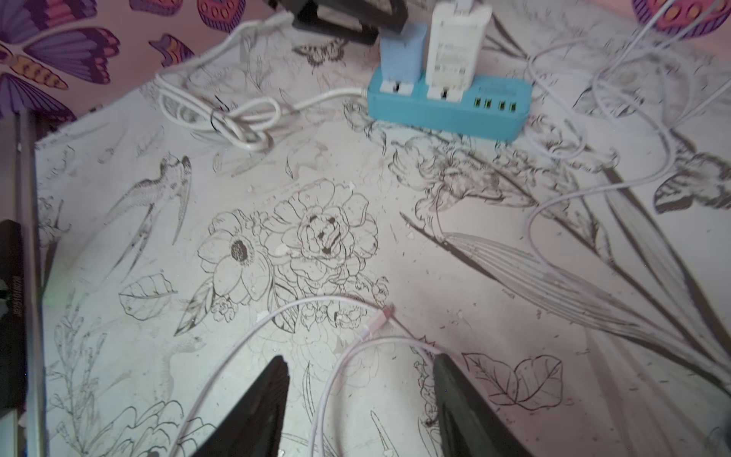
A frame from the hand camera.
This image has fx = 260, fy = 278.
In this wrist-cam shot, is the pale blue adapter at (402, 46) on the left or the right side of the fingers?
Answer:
right
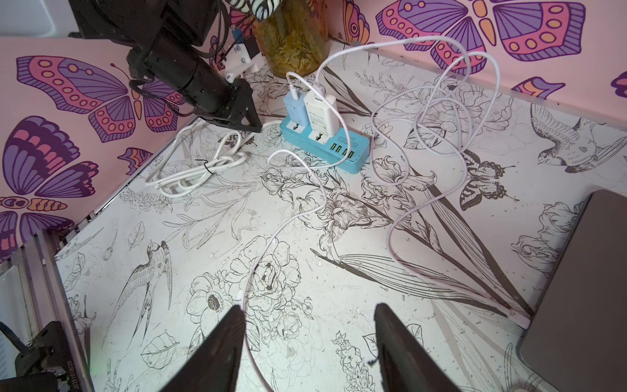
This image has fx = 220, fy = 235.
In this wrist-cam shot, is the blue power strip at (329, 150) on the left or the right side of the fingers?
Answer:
right
